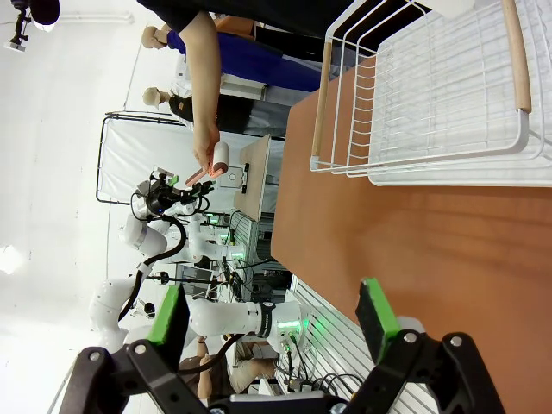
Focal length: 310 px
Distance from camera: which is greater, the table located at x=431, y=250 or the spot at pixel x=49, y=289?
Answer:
The spot at pixel x=49, y=289 lies farther out.
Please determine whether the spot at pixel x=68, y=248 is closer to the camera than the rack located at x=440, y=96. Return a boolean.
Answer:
false
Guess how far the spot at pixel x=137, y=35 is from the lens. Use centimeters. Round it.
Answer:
The depth is 318 centimeters.
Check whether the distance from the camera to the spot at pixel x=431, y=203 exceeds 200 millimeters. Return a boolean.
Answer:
true
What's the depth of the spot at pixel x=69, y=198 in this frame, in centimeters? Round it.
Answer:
I'd say 325 centimeters.
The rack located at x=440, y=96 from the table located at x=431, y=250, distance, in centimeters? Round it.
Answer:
I'd say 25 centimeters.
